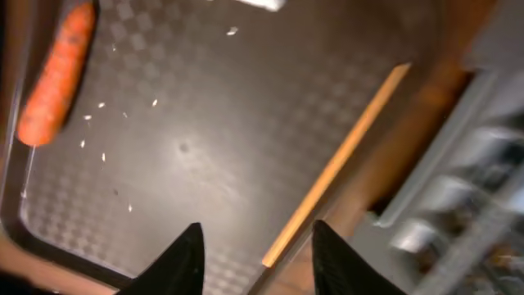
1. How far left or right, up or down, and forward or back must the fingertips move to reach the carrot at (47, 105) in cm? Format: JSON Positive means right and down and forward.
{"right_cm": -17.9, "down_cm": -1.1, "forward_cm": 14.3}
